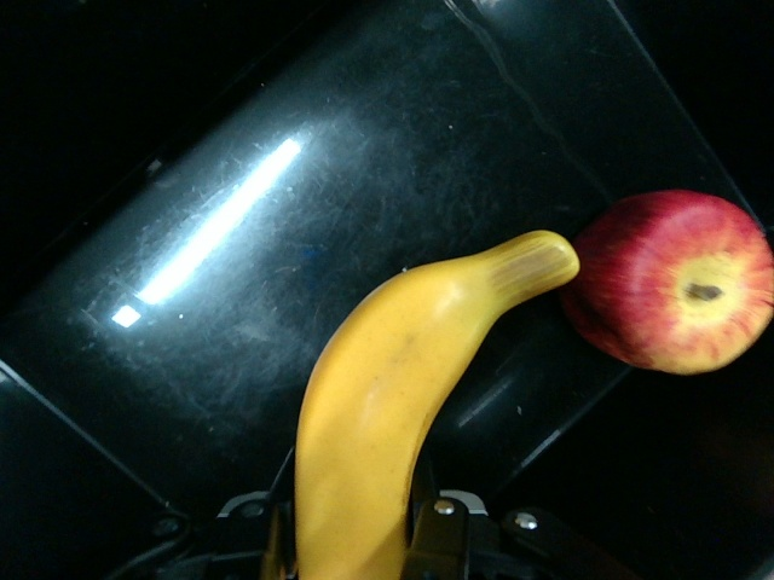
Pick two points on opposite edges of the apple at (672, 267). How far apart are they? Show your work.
True span ≈ 6.6 cm
Endpoints: (654, 368), (686, 190)
Span in the image = √((686 - 654)² + (368 - 190)²) = 181 px
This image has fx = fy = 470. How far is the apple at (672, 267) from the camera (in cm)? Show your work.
Depth = focal length · true span / span in the image = 470 · 6.6 / 181 = 17.1 cm
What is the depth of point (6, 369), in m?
0.190
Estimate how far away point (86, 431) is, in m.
0.197
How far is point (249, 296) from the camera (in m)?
0.202
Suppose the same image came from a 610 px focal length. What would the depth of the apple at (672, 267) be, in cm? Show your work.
Depth = focal length · true span / span in the image = 610 · 6.6 / 181 = 22.2 cm
